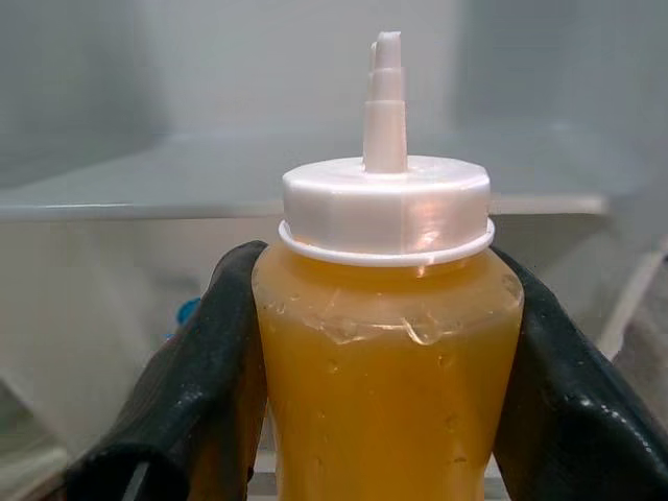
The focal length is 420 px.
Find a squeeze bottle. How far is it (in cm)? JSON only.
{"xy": [390, 308], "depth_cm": 5.7}
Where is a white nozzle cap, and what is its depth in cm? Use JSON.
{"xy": [388, 208], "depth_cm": 5.7}
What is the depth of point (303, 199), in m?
0.061
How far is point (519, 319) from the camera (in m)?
0.064
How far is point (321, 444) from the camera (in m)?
0.066
